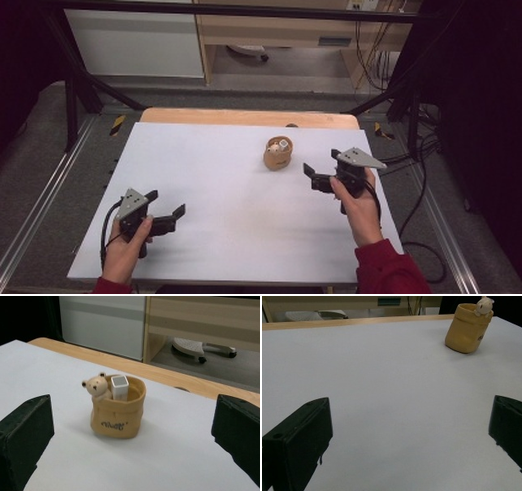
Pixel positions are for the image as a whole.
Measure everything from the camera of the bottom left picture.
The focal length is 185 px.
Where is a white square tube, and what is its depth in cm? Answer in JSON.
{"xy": [119, 386], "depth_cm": 23.7}
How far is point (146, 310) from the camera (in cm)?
136.3
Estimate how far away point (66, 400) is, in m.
0.36
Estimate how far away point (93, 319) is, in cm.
160.9
